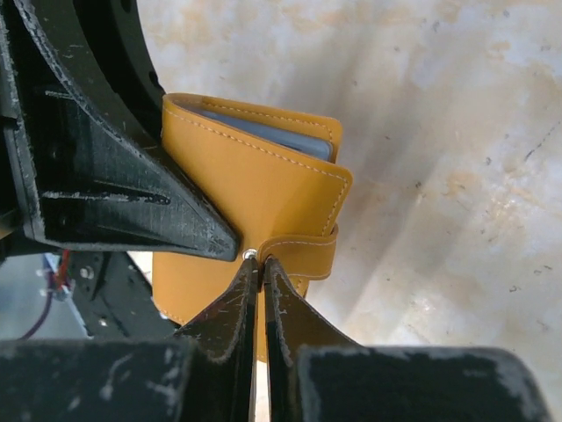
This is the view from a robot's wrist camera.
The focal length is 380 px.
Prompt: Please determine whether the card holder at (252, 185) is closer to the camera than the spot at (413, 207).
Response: yep

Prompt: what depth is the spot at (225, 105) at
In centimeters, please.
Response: 15.1cm

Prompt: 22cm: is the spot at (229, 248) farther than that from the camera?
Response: nope

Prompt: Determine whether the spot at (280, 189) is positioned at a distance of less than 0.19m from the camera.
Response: yep

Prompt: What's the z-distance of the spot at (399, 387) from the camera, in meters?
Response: 0.031m

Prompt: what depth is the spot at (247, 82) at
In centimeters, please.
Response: 25.3cm

